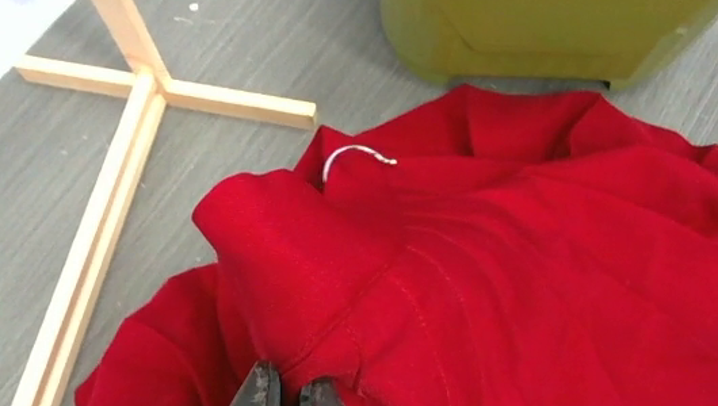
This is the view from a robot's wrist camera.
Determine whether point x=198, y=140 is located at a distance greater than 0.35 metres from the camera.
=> yes
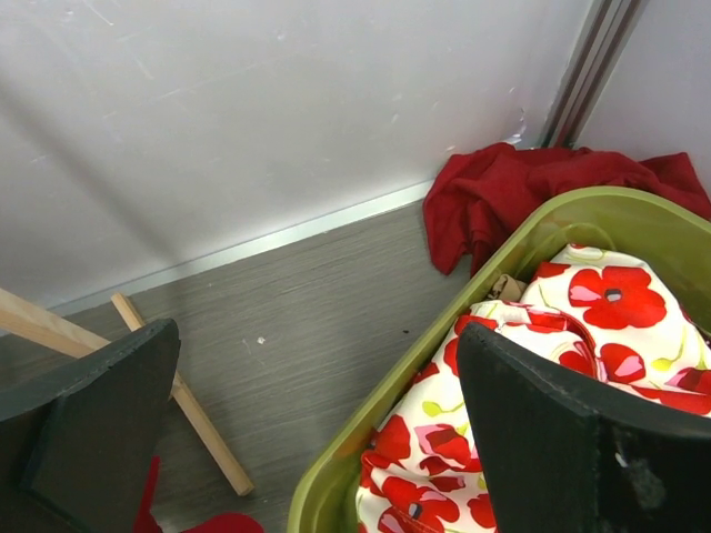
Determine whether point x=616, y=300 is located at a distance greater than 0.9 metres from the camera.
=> no
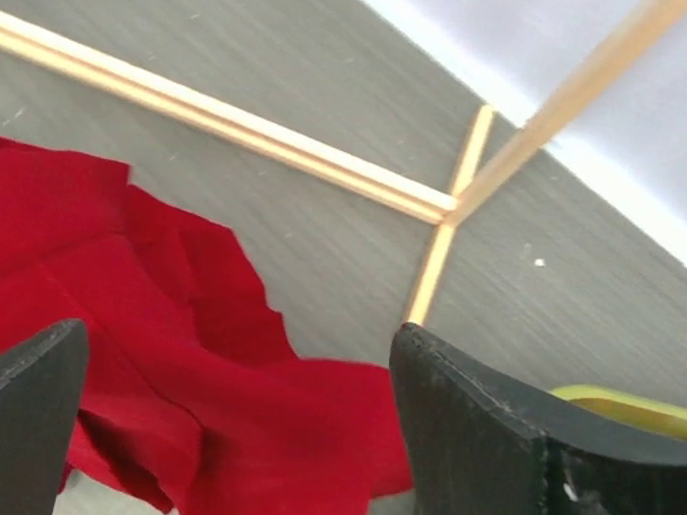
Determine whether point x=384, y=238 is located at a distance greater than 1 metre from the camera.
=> no
